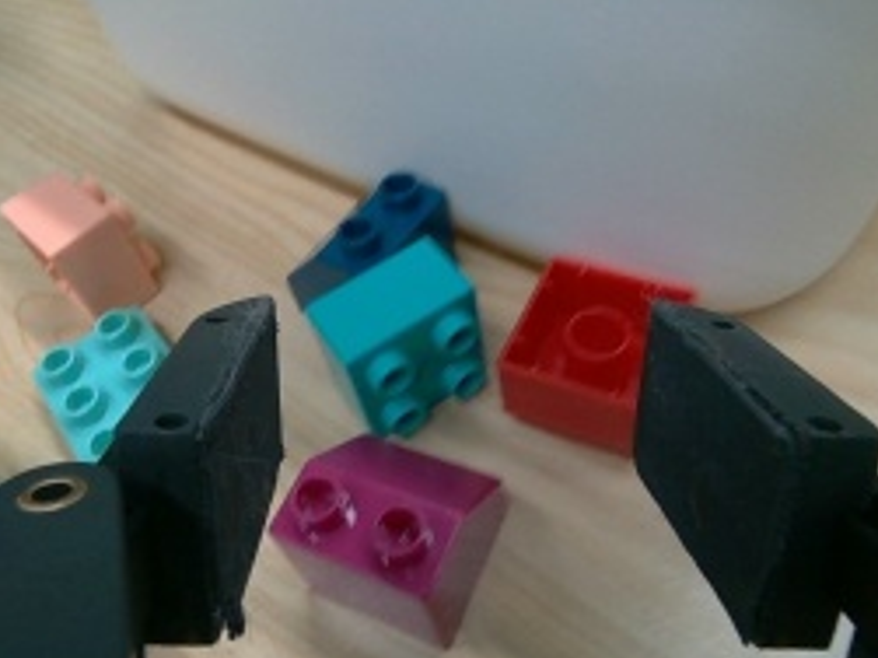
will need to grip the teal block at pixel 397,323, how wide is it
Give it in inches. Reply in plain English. It's about 1.3 inches across.
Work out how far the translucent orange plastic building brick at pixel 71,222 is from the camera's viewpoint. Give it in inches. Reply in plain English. Estimated at 7.7 inches.
